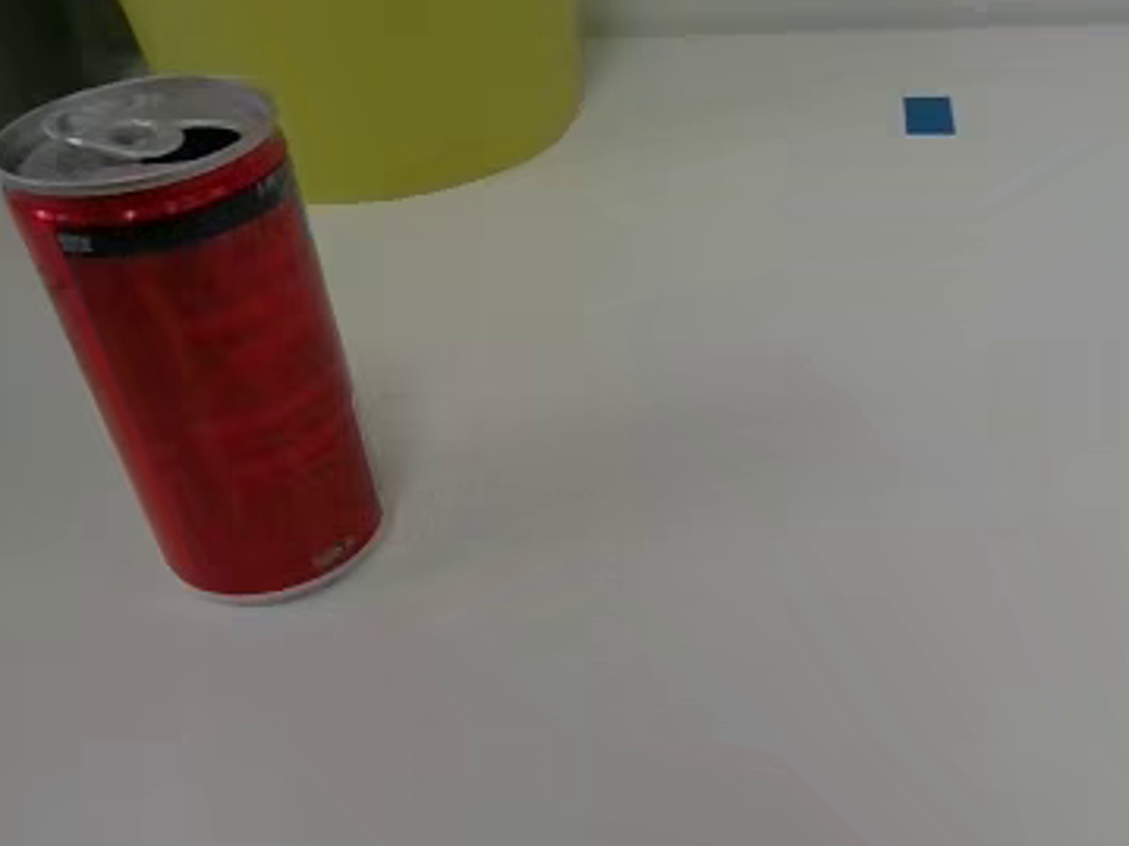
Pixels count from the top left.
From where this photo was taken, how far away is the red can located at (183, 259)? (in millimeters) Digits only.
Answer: 225
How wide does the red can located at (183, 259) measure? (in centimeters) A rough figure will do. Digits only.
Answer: 5
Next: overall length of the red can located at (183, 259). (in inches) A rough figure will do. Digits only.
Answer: 4
